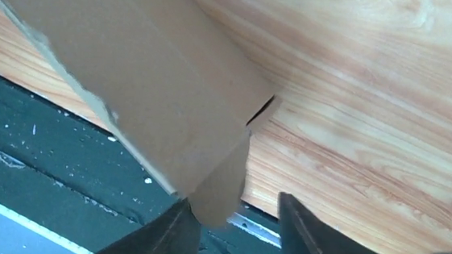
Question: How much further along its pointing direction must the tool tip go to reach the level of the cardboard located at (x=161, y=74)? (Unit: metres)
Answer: Roughly 0.034 m.

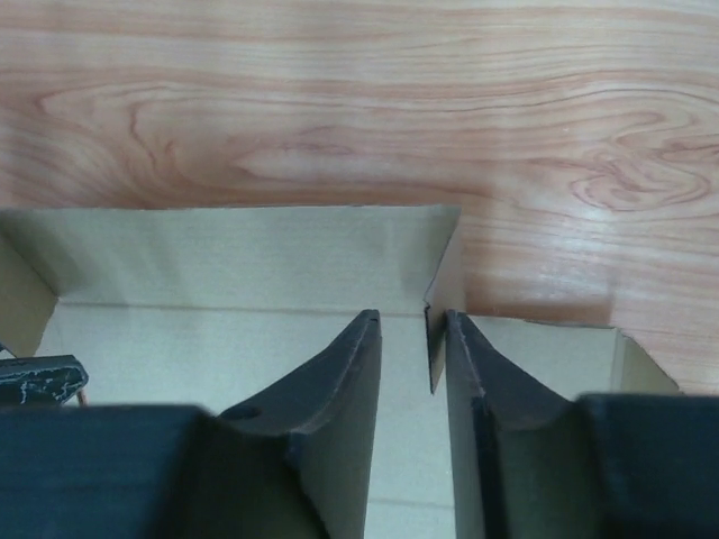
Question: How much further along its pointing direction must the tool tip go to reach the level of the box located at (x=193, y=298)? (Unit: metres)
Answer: Roughly 0.033 m.

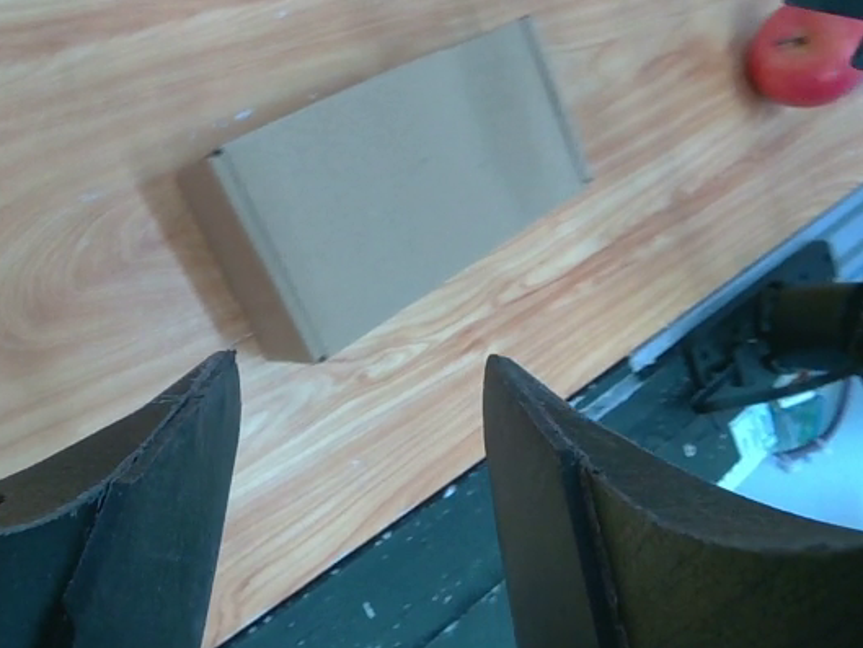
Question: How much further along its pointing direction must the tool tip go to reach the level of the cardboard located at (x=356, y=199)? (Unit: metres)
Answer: Roughly 0.130 m.

